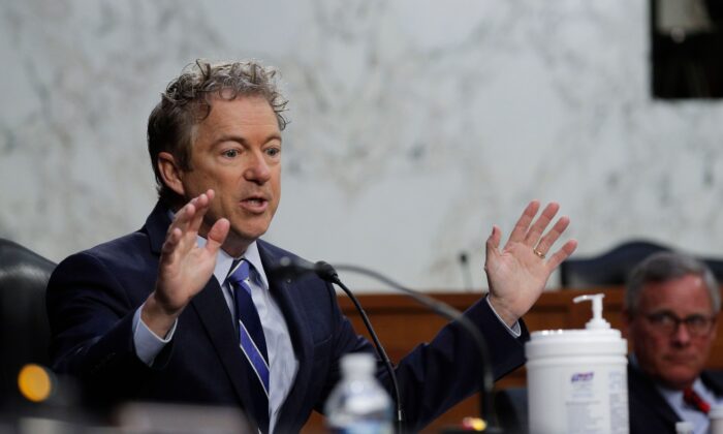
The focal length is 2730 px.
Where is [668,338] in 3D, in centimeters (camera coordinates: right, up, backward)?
(93, -37, -825)

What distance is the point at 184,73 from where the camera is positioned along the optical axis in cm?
585

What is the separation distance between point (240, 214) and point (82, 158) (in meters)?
7.53

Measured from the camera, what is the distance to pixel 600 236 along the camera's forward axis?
13.3 meters

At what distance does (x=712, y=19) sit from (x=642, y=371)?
5.79m

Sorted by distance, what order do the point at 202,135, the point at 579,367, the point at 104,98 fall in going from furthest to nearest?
the point at 104,98 → the point at 202,135 → the point at 579,367

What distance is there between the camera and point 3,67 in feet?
43.3

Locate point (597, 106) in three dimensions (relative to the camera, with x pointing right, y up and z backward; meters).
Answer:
(1.16, 0.54, -13.45)

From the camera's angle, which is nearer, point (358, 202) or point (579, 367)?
point (579, 367)

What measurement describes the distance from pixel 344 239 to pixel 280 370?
25.0ft

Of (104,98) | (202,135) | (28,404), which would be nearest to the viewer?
(28,404)

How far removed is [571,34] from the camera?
13.5 meters

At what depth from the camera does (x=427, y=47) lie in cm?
1334

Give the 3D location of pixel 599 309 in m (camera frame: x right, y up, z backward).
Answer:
(0.39, -0.15, -4.48)

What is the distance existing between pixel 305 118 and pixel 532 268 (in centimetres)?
789

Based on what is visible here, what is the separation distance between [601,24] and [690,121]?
0.66 metres

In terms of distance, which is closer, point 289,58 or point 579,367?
point 579,367

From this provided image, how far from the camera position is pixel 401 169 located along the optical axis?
1332 cm

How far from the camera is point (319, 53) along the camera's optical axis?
43.5 feet

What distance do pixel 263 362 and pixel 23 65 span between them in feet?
25.8

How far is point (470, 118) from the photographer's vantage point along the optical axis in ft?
43.8

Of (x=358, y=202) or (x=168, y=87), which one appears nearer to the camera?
(x=168, y=87)

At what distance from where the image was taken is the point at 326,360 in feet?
19.6
